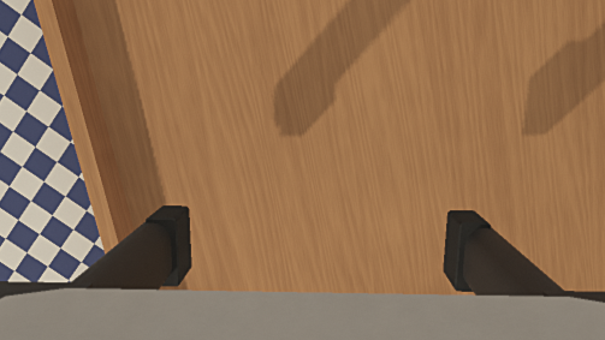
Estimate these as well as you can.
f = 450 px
The camera is separated from the surface at [138, 82] by 185 millimetres.
The surface at [52, 154] is at a depth of 194 millimetres.
distance from the tray located at [389, 113] to the surface at [482, 52] is roughly 45 millimetres
